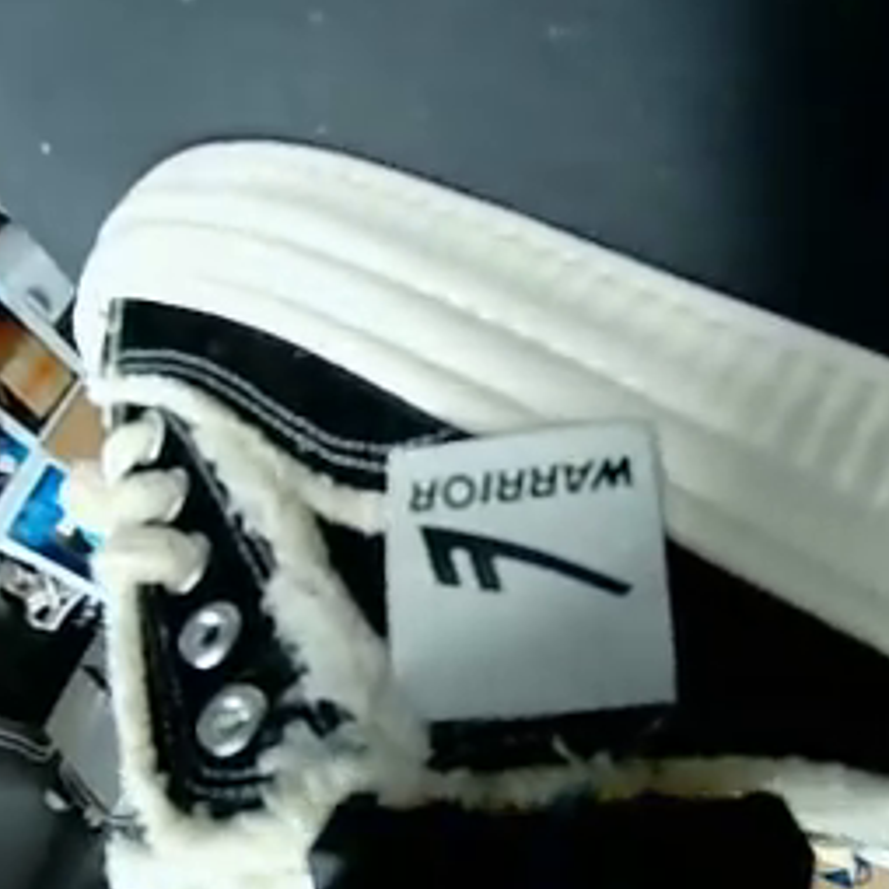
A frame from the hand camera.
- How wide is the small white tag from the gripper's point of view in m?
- 0.04 m
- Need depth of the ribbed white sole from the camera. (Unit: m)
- 0.09 m
